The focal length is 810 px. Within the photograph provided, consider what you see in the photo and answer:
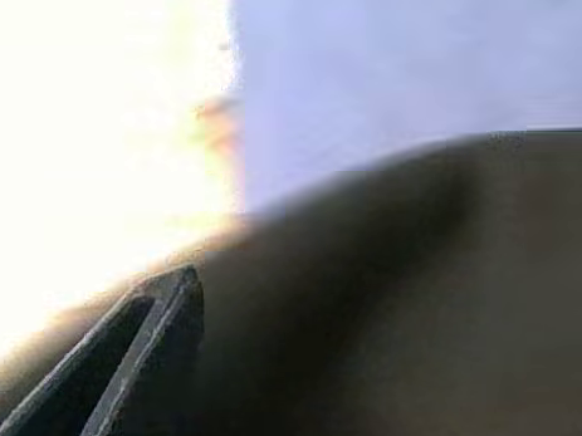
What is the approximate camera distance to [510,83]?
344 mm

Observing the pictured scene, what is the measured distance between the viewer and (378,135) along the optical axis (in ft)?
1.38

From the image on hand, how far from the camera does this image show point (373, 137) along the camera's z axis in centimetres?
42.6

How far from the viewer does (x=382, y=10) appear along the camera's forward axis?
41.7 centimetres

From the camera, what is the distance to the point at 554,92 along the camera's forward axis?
0.32 metres

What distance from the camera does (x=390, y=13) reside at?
0.41m
